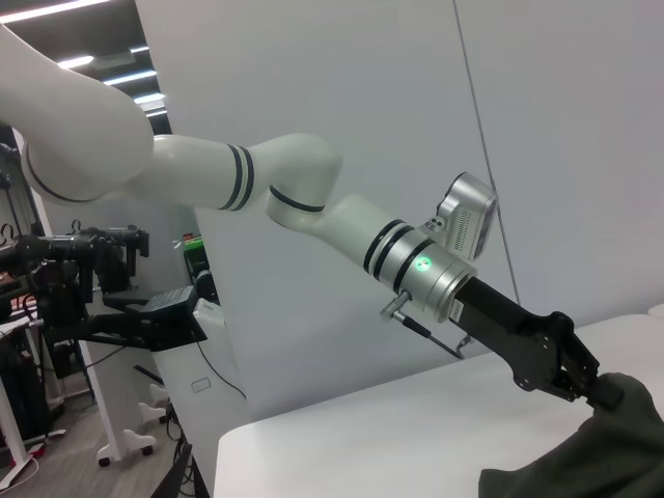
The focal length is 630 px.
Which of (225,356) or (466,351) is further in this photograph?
(225,356)

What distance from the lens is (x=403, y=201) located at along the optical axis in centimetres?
83.0

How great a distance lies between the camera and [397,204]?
2.721 feet

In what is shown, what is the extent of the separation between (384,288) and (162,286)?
393.6 cm

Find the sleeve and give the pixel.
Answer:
(635, 403)

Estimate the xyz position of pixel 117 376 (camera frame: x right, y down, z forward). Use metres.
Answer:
(-1.124, 0.637, 3.225)

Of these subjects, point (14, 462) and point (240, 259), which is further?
point (14, 462)

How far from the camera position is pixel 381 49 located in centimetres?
80.5

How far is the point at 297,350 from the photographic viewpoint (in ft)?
2.72

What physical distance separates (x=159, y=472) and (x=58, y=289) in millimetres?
1591

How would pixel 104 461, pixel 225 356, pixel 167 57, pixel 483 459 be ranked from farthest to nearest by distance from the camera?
1. pixel 104 461
2. pixel 225 356
3. pixel 167 57
4. pixel 483 459

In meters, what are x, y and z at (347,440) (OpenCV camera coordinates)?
(0.009, 0.205, 0.682)

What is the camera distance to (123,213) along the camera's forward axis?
169.96 inches

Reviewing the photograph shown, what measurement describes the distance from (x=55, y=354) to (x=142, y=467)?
227.7 cm

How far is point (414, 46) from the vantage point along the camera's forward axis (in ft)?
2.66

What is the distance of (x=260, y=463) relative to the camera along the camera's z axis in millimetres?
677

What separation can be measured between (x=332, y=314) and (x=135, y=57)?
573.8cm

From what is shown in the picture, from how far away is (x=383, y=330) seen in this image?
0.84 meters
